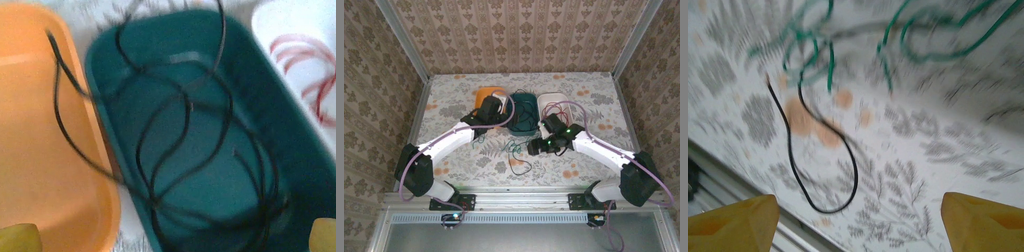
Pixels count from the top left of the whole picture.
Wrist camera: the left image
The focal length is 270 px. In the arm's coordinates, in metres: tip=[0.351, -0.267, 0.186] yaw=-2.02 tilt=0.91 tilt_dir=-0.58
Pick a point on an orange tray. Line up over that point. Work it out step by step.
Orange tray: pixel (1, 143)
Where the gripper would land: (151, 249)
Offset right in the picture ≈ -0.139 m
Offset up in the picture ≈ 0.095 m
Picture right, in the arm's axes = (cos(yaw), sin(yaw)) = (cos(-2.02), sin(-2.02)) = (-0.434, -0.901)
Picture up, in the arm's axes = (-sin(yaw), cos(yaw)) = (0.901, -0.434)
Move = offset right × picture right + offset up × picture up = -0.139 × (-0.434, -0.901) + 0.095 × (0.901, -0.434) = (0.146, 0.084) m
Goal = tip + move = (0.351, -0.267) + (0.146, 0.084) = (0.497, -0.183) m
Length of the move = √(0.146² + 0.084²) = 0.168 m
Lined up before the move (within 0.02 m)? 0.168 ≥ 0.02, so no
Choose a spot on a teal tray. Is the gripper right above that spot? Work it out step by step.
Teal tray: pixel (298, 157)
Where the gripper would land: (151, 249)
Offset right in the picture ≈ 0.137 m
Offset up in the picture ≈ 0.079 m
Picture right, in the arm's axes = (cos(yaw), sin(yaw)) = (cos(-2.02), sin(-2.02)) = (-0.434, -0.901)
Picture up, in the arm's axes = (-sin(yaw), cos(yaw)) = (0.901, -0.434)
Move = offset right × picture right + offset up × picture up = 0.137 × (-0.434, -0.901) + 0.079 × (0.901, -0.434) = (0.012, -0.158) m
Goal = tip + move = (0.351, -0.267) + (0.012, -0.158) = (0.363, -0.425) m
Length of the move = √(0.012² + (-0.158)²) = 0.158 m
Lined up (within 0.02 m)? 0.158 ≥ 0.02, so no
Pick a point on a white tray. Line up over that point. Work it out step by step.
White tray: pixel (292, 18)
Where the gripper would land: (151, 249)
Offset right in the picture ≈ 0.172 m
Offset up in the picture ≈ 0.264 m
Picture right, in the arm's axes = (cos(yaw), sin(yaw)) = (cos(-2.02), sin(-2.02)) = (-0.434, -0.901)
Picture up, in the arm's axes = (-sin(yaw), cos(yaw)) = (0.901, -0.434)
Move = offset right × picture right + offset up × picture up = 0.172 × (-0.434, -0.901) + 0.264 × (0.901, -0.434) = (0.163, -0.270) m
Goal = tip + move = (0.351, -0.267) + (0.163, -0.270) = (0.514, -0.537) m
Length of the move = √(0.163² + (-0.270)²) = 0.315 m
Lined up before the move (within 0.02 m)? 0.315 ≥ 0.02, so no
